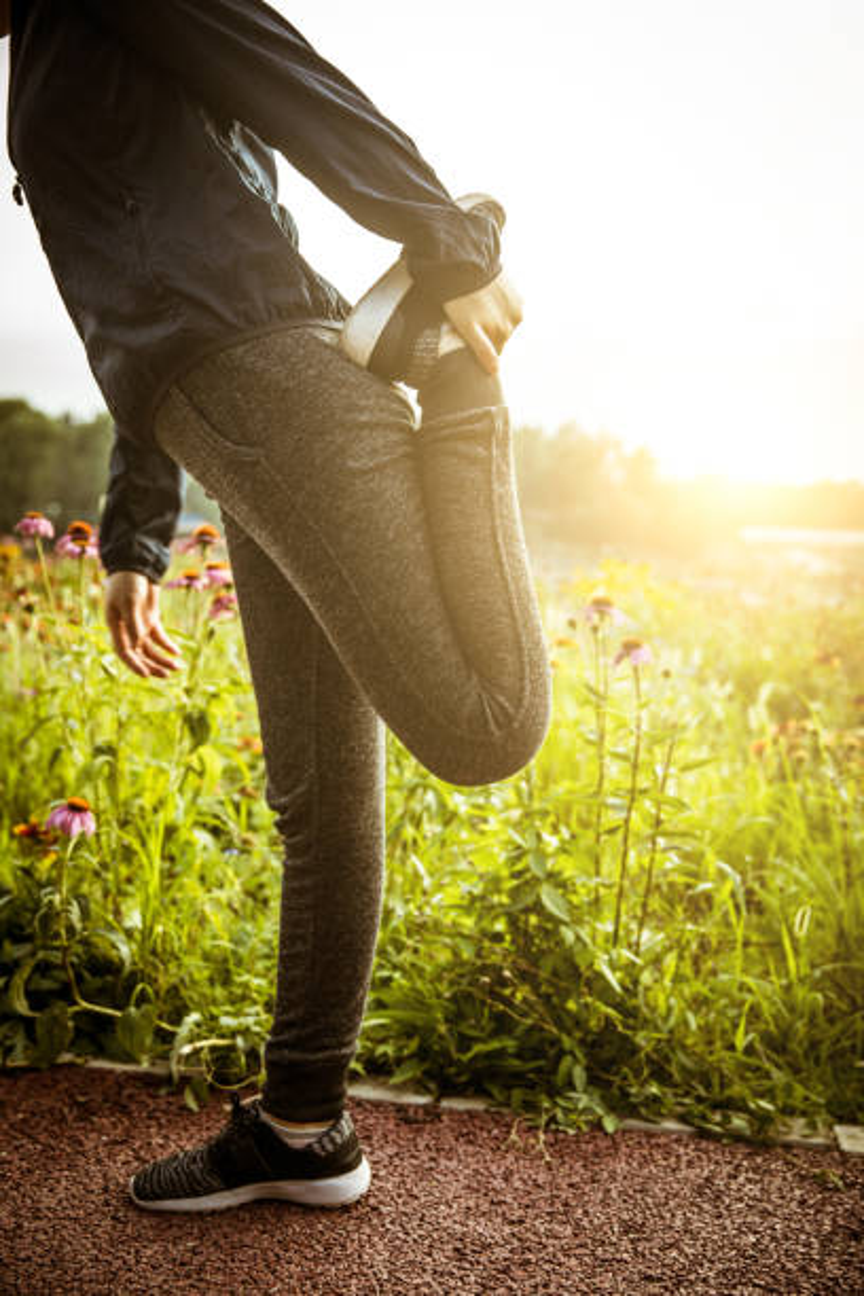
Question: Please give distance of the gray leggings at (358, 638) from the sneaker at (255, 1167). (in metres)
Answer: 0.69

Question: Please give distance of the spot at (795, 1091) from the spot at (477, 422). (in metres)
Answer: 1.10

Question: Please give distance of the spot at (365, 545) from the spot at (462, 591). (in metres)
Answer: 0.11

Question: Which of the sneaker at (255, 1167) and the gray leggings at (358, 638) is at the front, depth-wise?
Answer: gray leggings

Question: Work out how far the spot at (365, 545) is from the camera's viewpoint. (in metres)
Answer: 1.26

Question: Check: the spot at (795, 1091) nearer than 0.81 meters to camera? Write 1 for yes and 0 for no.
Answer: 0

